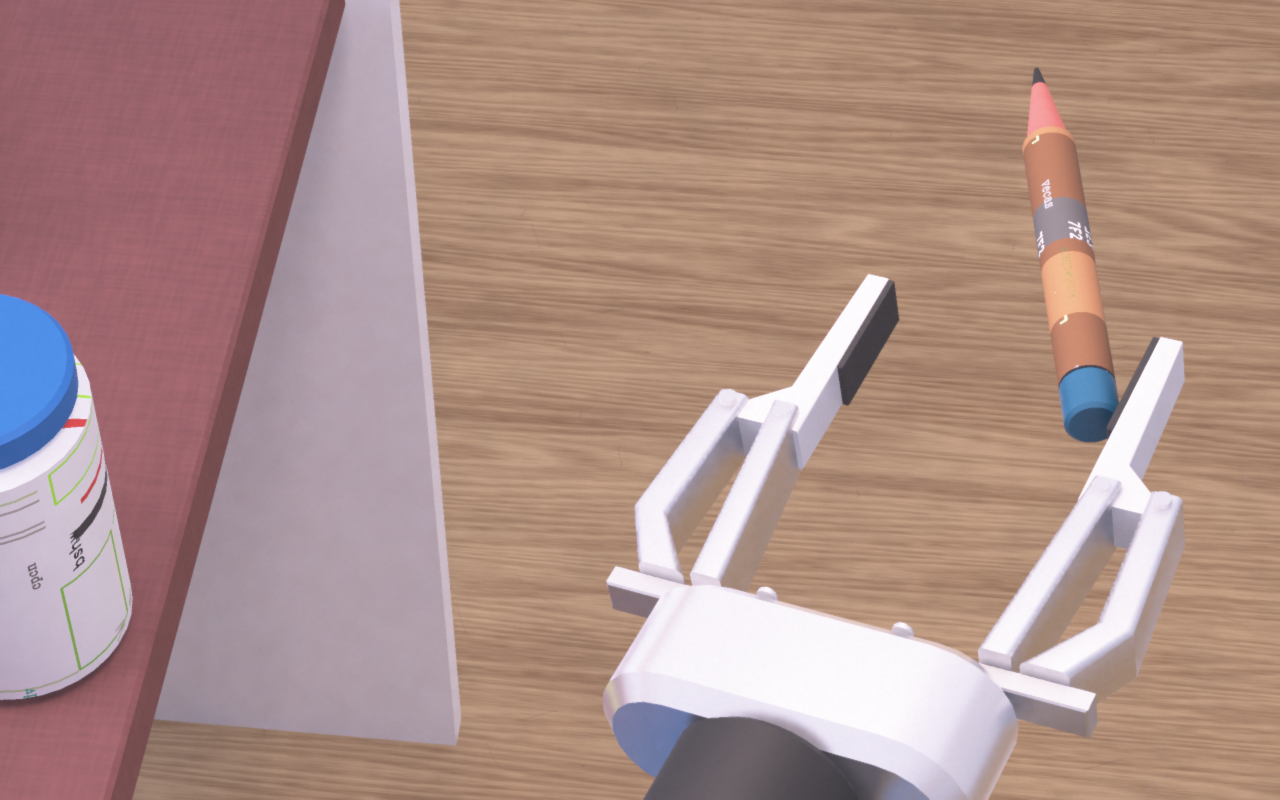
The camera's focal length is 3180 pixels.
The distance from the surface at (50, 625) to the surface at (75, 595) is 14 mm.
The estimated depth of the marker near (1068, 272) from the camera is 808 mm.
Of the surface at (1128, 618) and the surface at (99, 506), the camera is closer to the surface at (1128, 618).
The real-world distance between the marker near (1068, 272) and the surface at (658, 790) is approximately 194 mm.
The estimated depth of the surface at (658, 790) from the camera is 695 mm.
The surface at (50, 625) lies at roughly 1089 mm from the camera.
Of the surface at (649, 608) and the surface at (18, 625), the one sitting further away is the surface at (18, 625).
